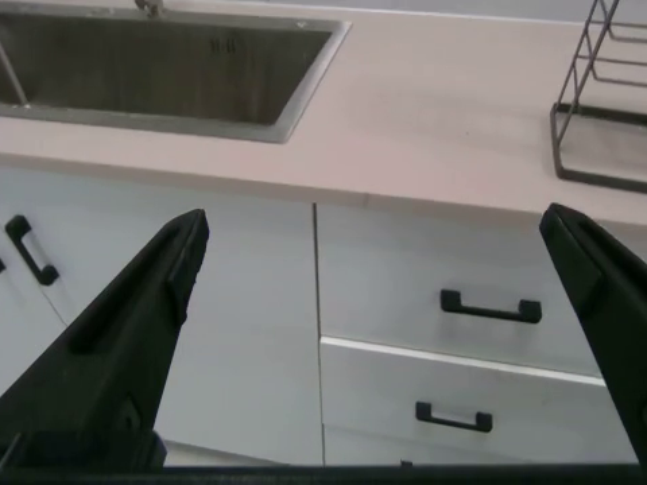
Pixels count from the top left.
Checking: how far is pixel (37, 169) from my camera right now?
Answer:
Around 42.0 centimetres
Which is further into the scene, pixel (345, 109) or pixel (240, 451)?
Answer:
Pixel (240, 451)
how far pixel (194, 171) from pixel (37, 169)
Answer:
Around 16.3 centimetres
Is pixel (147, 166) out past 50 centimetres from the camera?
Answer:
No
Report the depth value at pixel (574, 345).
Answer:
Around 45.4 centimetres
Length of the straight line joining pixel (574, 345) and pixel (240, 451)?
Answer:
Around 61.7 centimetres
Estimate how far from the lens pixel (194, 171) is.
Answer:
Around 37.8 centimetres
